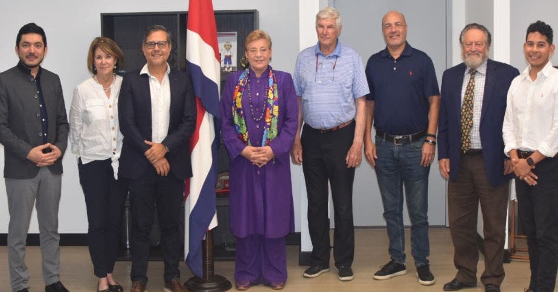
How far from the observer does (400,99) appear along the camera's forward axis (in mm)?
4128

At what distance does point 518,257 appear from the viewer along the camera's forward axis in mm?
4808

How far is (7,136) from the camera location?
3750 millimetres

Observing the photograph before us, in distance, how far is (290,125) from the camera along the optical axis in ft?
13.4

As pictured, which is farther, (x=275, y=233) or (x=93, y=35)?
(x=93, y=35)

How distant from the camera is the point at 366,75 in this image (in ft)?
14.3

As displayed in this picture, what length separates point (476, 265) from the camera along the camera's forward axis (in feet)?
13.4

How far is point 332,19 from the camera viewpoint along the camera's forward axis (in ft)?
13.6

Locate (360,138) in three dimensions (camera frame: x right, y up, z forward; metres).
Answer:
(0.55, 0.05, 4.21)

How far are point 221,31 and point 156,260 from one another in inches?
80.7

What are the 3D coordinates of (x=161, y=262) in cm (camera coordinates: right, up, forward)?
(-93, -92, 494)

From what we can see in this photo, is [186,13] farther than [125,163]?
Yes

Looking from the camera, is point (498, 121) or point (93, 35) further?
point (93, 35)

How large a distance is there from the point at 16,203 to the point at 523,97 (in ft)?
10.1

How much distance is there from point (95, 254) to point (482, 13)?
350 cm

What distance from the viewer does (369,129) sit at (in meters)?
4.35

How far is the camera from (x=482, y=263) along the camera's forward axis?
469 centimetres

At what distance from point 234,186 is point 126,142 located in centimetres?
75

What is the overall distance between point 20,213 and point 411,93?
2606 mm

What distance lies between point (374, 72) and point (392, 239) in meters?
1.18

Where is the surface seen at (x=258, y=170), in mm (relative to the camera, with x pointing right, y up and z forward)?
(-132, -160, 4071)
